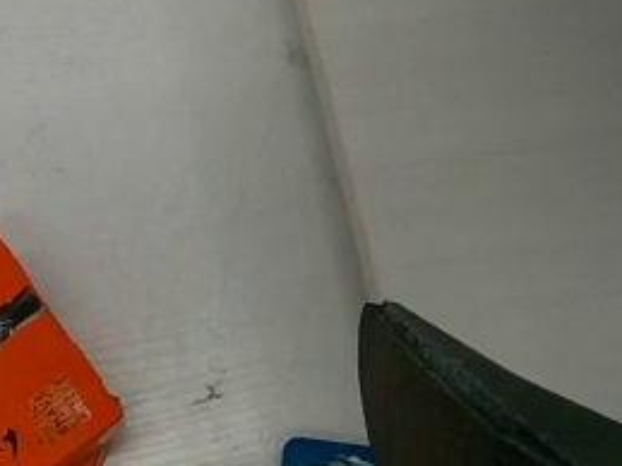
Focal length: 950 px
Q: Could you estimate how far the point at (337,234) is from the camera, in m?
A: 0.441 meters
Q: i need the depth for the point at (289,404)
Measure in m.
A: 0.413 meters
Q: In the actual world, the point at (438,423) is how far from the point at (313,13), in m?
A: 0.307 meters
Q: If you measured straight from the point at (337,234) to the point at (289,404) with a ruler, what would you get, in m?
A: 0.081 meters
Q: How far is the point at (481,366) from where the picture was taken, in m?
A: 0.119 meters
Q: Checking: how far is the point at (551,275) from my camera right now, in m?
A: 0.380 meters
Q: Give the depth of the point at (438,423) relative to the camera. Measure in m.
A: 0.115 meters
